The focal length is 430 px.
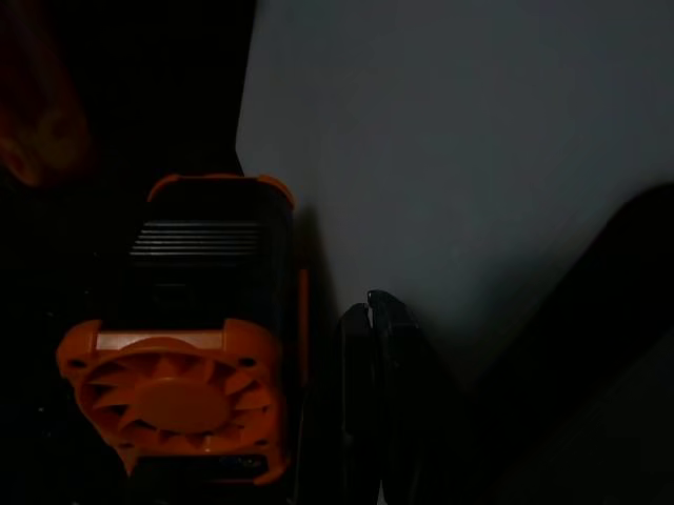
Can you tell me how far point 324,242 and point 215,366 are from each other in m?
0.085

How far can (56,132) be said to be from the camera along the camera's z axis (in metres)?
0.280

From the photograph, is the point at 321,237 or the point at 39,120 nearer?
the point at 321,237

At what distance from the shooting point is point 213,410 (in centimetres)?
11.4

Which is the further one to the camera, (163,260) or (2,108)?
(2,108)

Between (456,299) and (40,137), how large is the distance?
29.4 centimetres

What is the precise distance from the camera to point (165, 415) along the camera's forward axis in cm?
11.6

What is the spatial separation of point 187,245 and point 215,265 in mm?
12

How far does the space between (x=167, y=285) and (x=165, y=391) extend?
29 millimetres

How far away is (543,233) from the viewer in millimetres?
79

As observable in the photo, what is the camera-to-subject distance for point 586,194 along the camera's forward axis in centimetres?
7.2

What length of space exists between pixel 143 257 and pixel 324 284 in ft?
0.258

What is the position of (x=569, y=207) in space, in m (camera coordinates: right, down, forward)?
(0.040, -0.006, 0.074)

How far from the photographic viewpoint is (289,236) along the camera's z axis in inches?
6.06

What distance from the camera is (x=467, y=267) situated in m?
0.097

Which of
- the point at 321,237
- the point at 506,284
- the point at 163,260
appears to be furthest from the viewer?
the point at 321,237

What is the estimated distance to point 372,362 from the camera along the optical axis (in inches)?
3.13

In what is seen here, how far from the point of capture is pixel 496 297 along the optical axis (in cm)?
9.0

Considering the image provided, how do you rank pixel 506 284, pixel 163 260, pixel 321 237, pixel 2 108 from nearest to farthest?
pixel 506 284, pixel 163 260, pixel 321 237, pixel 2 108

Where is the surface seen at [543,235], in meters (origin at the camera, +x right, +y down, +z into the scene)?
(0.038, -0.002, 0.079)

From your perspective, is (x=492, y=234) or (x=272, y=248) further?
(x=272, y=248)

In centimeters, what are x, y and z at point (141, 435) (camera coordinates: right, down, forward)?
(-5.8, 5.6, 12.5)

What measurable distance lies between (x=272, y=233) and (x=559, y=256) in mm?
91
